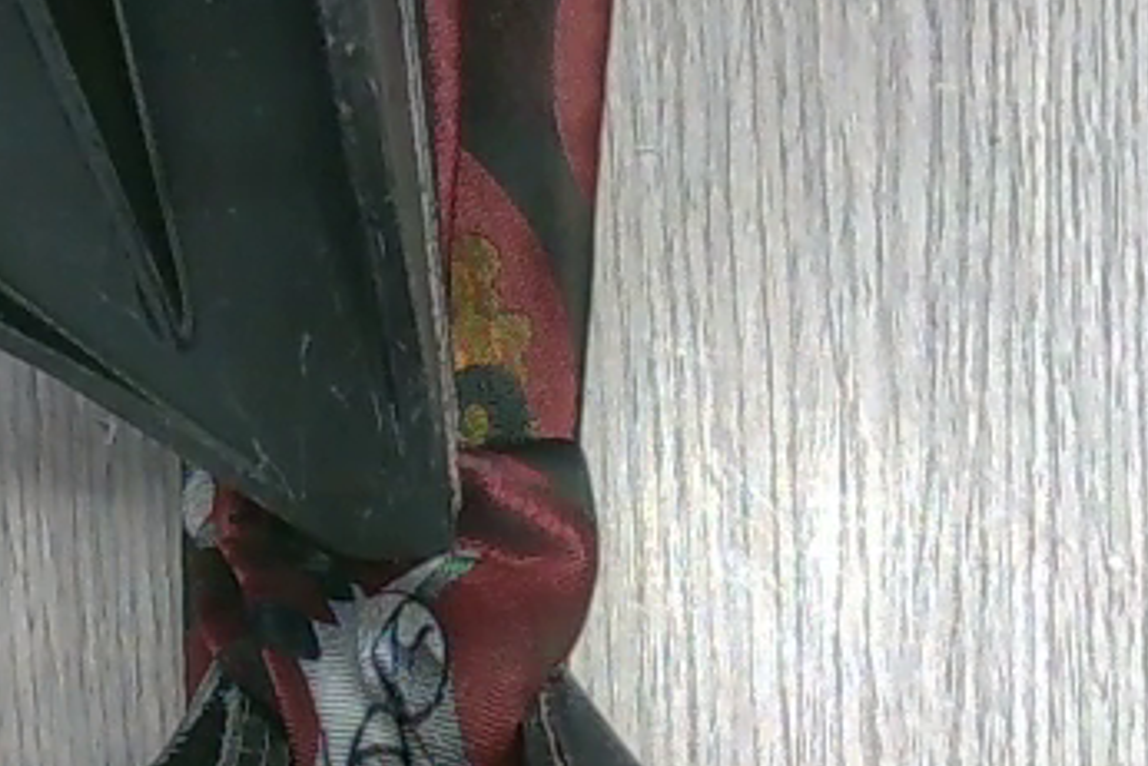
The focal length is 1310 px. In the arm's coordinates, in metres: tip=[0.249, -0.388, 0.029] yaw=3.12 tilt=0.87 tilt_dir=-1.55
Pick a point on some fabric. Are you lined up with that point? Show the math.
Fabric: at (403, 671)
Going straight down, the gripper lands at: (408, 690)
Offset right in the image ≈ 0.001 m
Offset up in the image ≈ 0.005 m
Image right, in the arm's axes = (cos(yaw), sin(yaw)) = (cos(3.12), sin(3.12)) = (-1.000, 0.022)
Image up, in the arm's axes = (-sin(yaw), cos(yaw)) = (-0.022, -1.000)
Move = offset right * image right + offset up * image up = 0.001 * (-1.000, 0.022) + 0.005 * (-0.022, -1.000) = (-0.001, -0.005) m
New position = tip + move = (0.249, -0.388) + (-0.001, -0.005) = (0.248, -0.393) m
Distance to move = sqrt((-0.001)^2 + (-0.005)^2) = 0.005 m
Lined up (within 0.02 m)? 0.005 < 0.02, so yes
